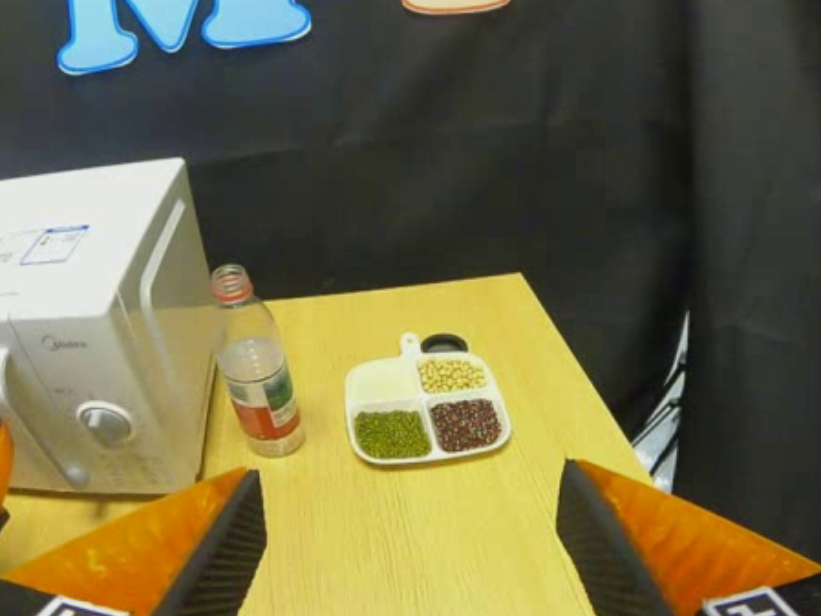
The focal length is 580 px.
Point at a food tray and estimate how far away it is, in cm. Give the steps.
Position in the image: (388, 381)
Endpoints: (346, 399), (501, 399)
Size in the image = 501 - 346 = 155 px
Real size ≈ 15.7 cm
Distance = focal length × real size / size in the image = 580 × 15.7 / 155 = 58.7 cm
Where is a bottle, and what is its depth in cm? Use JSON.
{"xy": [249, 357], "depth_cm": 45.0}
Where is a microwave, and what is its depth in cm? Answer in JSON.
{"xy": [13, 293], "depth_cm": 34.4}
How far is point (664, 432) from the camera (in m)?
1.03
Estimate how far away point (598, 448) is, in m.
0.50
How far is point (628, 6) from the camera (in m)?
0.78
